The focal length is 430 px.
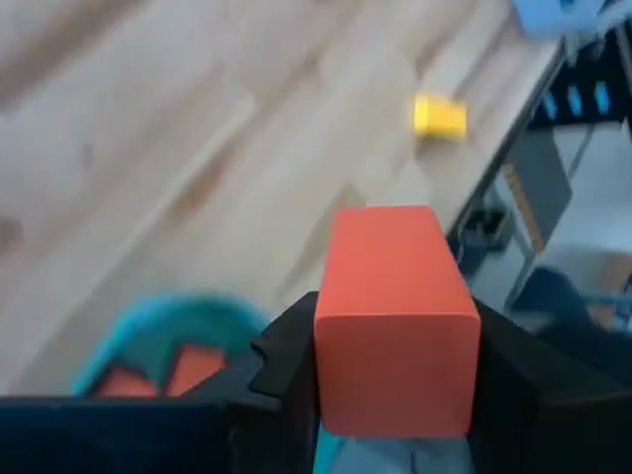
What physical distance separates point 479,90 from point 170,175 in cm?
34.0

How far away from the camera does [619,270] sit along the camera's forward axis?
9.701 feet

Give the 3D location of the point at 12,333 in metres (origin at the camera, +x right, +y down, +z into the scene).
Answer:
(-0.160, 0.051, 0.236)

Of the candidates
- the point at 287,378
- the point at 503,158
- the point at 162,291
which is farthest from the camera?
the point at 503,158

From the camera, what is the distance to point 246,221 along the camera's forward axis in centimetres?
30.8

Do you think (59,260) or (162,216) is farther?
(162,216)

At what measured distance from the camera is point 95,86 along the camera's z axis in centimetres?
24.7

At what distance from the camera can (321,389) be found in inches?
3.26

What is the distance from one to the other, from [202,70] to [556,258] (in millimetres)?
2762

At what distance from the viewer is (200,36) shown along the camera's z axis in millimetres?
277

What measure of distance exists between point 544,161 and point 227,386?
2.591 meters

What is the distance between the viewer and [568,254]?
2628mm

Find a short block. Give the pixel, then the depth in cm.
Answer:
[394, 320], 7.7 cm

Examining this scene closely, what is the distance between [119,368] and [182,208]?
3.98 inches

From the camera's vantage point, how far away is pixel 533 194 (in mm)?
2228

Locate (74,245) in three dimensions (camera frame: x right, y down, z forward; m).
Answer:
(-0.135, 0.005, 0.249)

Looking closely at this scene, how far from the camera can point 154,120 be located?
0.875ft

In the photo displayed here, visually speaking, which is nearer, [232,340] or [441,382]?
[441,382]
